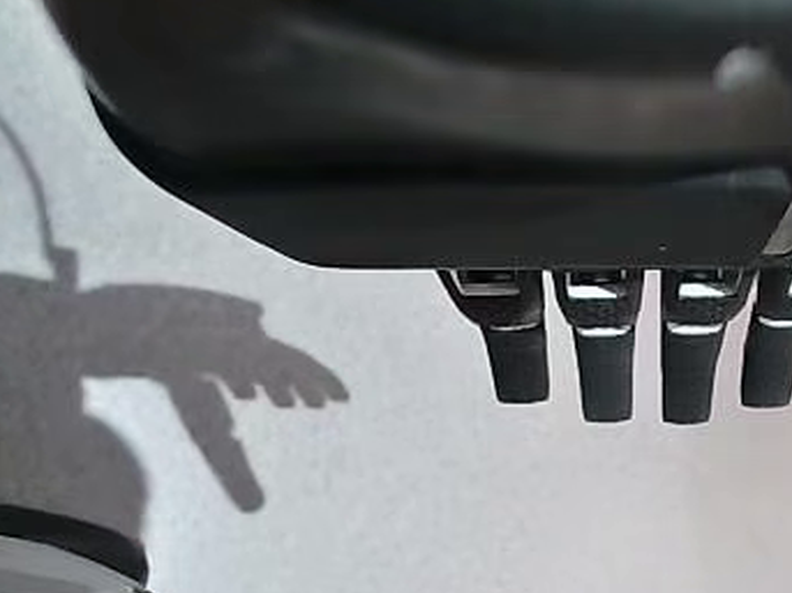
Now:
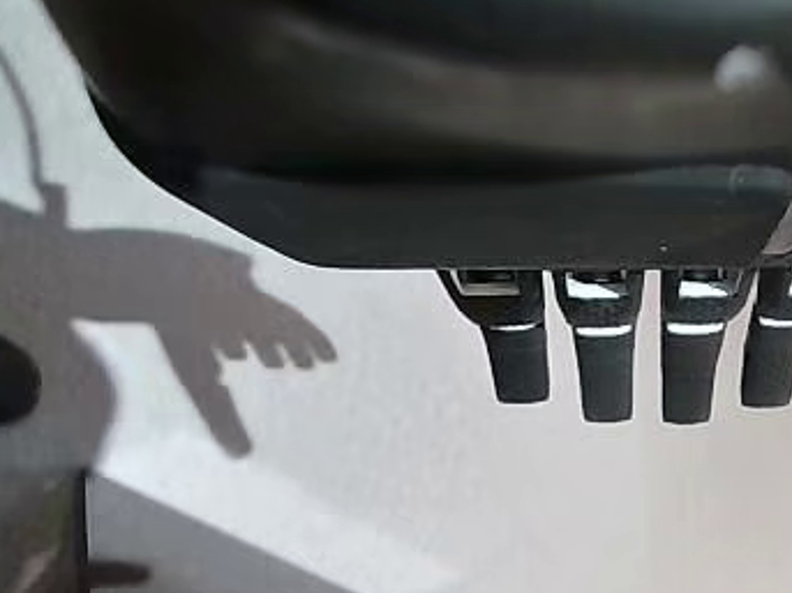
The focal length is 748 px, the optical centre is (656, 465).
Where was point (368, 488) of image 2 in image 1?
out of view
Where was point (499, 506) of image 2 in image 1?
out of view
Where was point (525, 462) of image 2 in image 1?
[585, 590]
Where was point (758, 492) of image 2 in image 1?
out of view
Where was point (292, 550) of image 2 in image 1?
out of view
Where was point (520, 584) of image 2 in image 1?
out of view
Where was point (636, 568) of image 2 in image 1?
out of view
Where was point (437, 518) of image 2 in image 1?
out of view
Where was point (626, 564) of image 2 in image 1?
out of view
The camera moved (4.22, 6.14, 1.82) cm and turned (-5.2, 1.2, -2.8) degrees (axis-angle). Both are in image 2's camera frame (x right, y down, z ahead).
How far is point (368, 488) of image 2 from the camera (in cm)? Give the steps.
Same point in image 1: out of view, so can't triangulate
Depth ≈ 69.7 cm
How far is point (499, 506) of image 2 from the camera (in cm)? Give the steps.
Same point in image 1: out of view, so can't triangulate
Depth ≈ 79.9 cm
